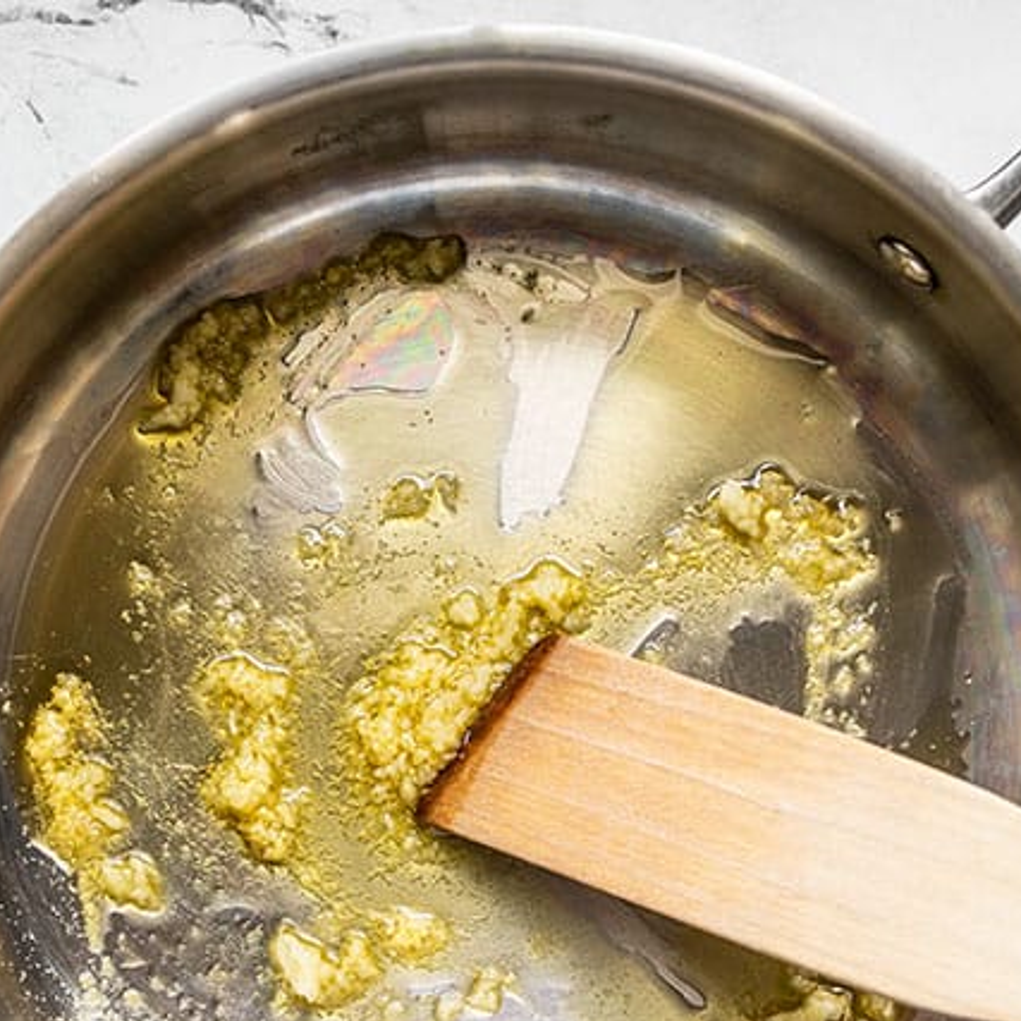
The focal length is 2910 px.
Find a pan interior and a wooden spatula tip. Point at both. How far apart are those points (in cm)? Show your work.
Pan interior: pixel (187, 1010), depth ≈ 59.1 cm
Wooden spatula tip: pixel (479, 737), depth ≈ 57.4 cm
Gap across the image ≈ 8.1 cm
Depth gap = 59.1 − 57.4 = 1.7 cm
Straight-line distance = √(gap across the image² + depth gap²) = √(8.1² + 1.7²) = 8.3 cm
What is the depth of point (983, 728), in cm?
60.0
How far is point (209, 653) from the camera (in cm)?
58.7
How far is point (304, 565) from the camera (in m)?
0.588
